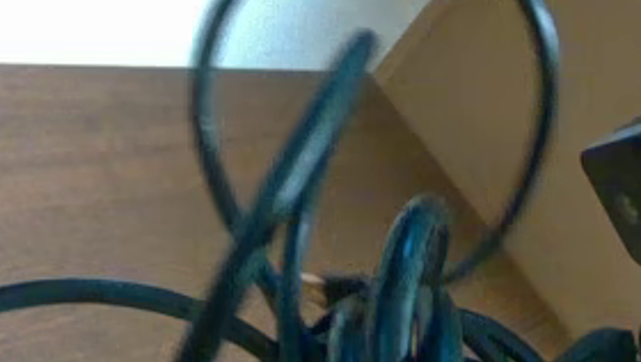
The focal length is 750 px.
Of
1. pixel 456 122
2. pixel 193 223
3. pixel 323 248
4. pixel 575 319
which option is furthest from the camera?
pixel 456 122

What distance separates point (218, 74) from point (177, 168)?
171mm

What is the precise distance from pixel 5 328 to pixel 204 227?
7.96 inches

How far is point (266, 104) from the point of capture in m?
0.845

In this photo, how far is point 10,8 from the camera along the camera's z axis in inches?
24.53

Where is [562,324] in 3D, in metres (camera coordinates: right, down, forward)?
(0.304, 0.179, 0.896)

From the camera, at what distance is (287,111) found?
2.829 ft

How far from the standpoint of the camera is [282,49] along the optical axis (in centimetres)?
87.8

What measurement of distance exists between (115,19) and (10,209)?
0.213 metres

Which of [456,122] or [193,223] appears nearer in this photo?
[193,223]

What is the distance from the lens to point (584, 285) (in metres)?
0.883

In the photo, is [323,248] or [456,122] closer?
[323,248]

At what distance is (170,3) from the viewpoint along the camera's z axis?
0.720 metres

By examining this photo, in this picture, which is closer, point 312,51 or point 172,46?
point 172,46

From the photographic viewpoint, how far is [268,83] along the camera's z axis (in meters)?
0.877

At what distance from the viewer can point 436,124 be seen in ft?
3.298

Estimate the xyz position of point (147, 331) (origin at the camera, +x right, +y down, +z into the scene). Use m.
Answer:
(-0.125, 0.110, 0.552)

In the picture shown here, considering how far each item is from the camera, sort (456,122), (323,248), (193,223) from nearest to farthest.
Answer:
(193,223) → (323,248) → (456,122)

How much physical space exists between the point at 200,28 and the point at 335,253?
0.256 meters

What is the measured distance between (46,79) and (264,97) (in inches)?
9.54

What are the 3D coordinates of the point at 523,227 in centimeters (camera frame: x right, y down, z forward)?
(26.0, 6.0, 93.0)

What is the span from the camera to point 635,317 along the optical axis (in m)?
0.844

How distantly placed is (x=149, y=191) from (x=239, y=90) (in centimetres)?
21.6
